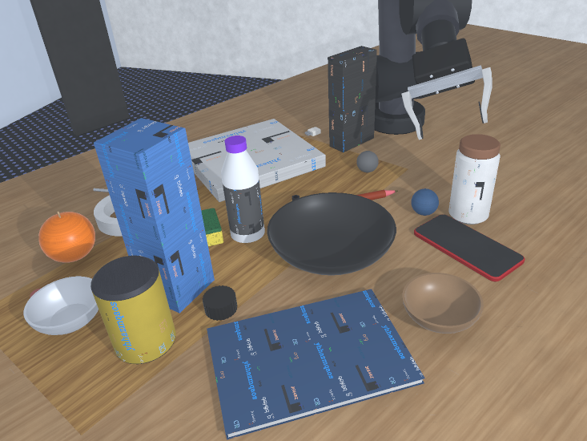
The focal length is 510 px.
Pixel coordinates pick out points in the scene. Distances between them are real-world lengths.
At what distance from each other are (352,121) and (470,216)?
32.2 centimetres

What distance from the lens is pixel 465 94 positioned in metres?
1.213

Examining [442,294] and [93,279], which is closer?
[93,279]

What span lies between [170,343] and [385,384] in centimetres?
25.6

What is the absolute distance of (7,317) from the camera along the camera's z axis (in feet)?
2.221

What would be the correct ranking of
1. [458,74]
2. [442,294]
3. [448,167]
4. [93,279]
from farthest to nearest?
[448,167] → [458,74] → [442,294] → [93,279]

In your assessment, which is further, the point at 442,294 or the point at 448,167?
the point at 448,167

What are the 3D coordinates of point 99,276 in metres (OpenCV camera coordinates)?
(-0.215, 0.062, 0.563)

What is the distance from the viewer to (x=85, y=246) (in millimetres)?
743

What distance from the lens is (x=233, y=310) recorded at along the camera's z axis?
2.141 ft

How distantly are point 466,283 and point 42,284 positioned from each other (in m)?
0.584

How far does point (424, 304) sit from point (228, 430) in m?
0.287

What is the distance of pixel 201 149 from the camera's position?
0.993 meters

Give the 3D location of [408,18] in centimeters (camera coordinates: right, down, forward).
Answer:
(20.6, -36.1, 89.9)

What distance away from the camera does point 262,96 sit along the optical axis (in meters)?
1.277

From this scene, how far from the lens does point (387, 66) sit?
0.998 m

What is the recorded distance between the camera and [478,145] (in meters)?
0.722

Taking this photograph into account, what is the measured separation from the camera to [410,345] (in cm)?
59.9

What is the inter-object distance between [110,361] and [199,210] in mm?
208

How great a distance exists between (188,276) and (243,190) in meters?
0.148

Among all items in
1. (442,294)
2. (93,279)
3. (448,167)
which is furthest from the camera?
(448,167)

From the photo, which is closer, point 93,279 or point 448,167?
point 93,279

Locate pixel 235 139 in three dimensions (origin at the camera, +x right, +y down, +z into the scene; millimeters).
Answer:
(-81, -115, 713)
